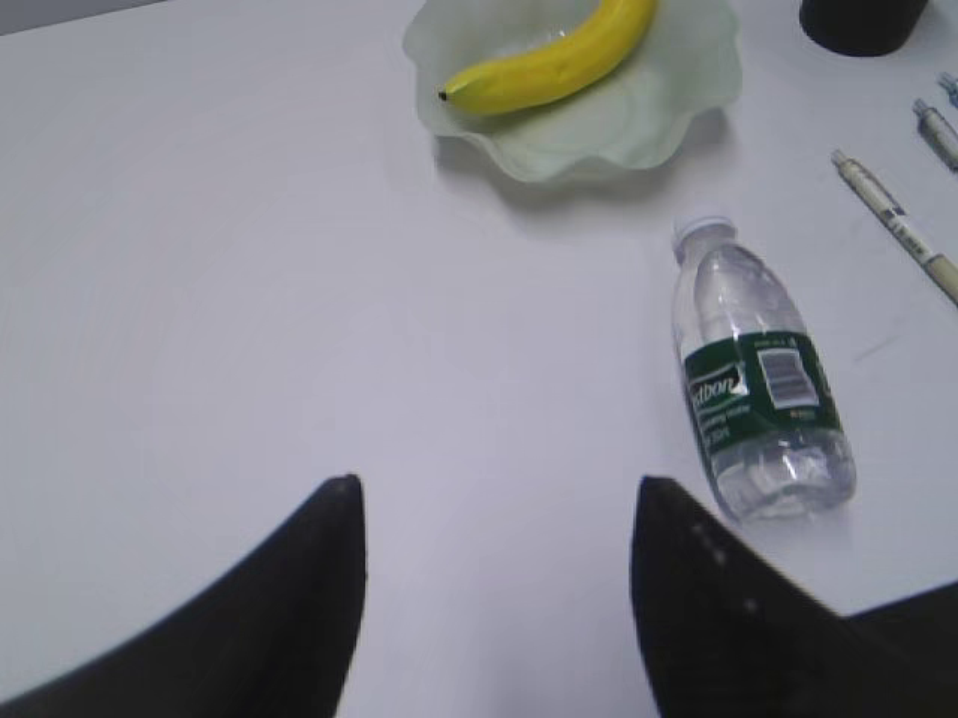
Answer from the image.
Question: What would a ruler say the bottle @ column 773, row 445 is, lengthwise? Tell me briefly.
Answer: It measures roughly 16.2 cm.

Question: Which is the closer of the two, the bottle @ column 773, row 445 or the banana? Tell me briefly.
Answer: Closer: the bottle

Question: What is the depth value of the pen @ column 865, row 186? Tell me briefly.
Answer: Approximately 45.4 cm.

